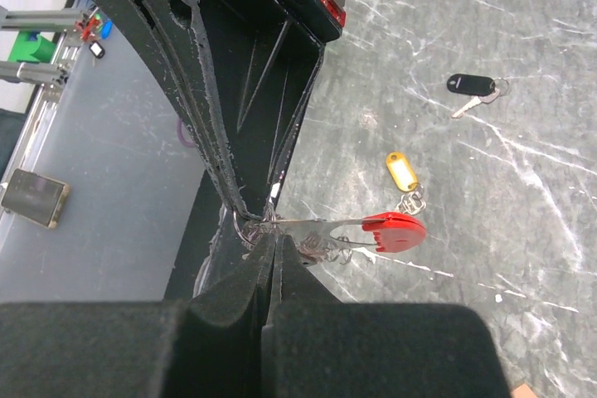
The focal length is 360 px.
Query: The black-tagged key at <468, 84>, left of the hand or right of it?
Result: Right
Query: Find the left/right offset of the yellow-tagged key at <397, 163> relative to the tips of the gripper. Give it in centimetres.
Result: 12.4 centimetres to the right
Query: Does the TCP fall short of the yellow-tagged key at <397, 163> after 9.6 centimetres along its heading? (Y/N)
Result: Y
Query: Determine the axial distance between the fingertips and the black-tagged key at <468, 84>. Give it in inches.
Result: 10.6 inches
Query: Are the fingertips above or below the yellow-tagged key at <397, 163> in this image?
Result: Below
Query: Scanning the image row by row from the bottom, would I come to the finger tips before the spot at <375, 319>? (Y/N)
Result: N
